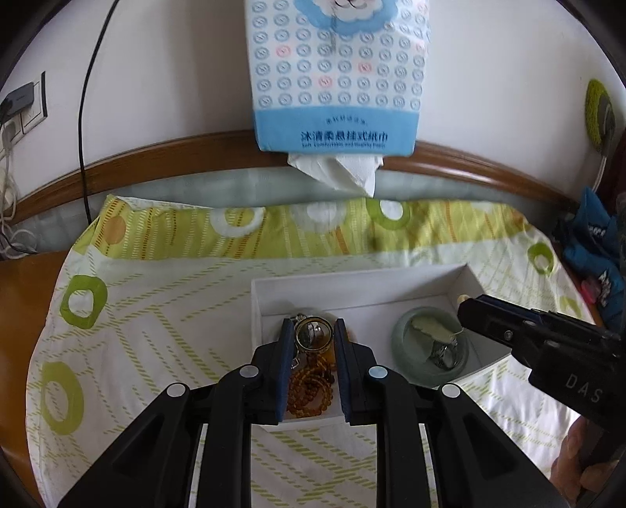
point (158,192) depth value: 10 inches
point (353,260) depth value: 10 inches
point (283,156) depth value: 9 inches
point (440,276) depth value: 7 inches
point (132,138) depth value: 8 inches
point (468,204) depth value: 12 inches
